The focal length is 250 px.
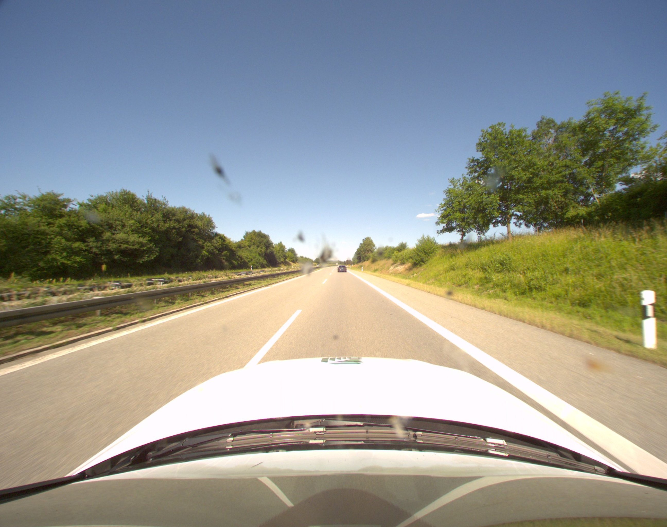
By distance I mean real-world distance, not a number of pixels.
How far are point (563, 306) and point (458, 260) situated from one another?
600 inches

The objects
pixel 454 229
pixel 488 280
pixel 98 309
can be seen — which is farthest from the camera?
pixel 454 229

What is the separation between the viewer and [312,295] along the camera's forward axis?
40.1 ft

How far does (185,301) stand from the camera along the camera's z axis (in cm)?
975

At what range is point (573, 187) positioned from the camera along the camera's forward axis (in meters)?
24.3

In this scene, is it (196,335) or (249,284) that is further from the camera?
(249,284)

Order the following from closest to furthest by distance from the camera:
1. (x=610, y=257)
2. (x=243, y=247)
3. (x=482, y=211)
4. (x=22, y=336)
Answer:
(x=22, y=336) < (x=610, y=257) < (x=482, y=211) < (x=243, y=247)

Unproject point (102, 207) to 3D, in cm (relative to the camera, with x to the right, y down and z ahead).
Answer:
(-2471, -560, 2617)

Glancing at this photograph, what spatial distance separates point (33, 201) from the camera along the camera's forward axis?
791 inches

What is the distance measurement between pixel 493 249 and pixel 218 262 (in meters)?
45.1

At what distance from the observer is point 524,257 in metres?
15.5

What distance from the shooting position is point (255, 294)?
13124mm

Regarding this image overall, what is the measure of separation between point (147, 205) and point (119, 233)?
743 cm

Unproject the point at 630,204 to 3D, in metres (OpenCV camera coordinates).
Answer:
(19.39, -3.77, 16.54)

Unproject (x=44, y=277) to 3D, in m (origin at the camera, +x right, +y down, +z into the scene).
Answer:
(-22.50, 1.13, 19.12)

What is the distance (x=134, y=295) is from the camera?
23.8 feet

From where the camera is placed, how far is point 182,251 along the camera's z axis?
3624cm

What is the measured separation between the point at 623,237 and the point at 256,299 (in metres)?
15.8

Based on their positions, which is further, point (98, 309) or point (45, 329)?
point (98, 309)

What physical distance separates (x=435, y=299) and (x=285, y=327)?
654 centimetres

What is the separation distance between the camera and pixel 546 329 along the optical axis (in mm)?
5452

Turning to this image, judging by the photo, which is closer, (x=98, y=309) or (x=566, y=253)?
(x=98, y=309)

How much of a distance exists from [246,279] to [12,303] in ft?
37.0
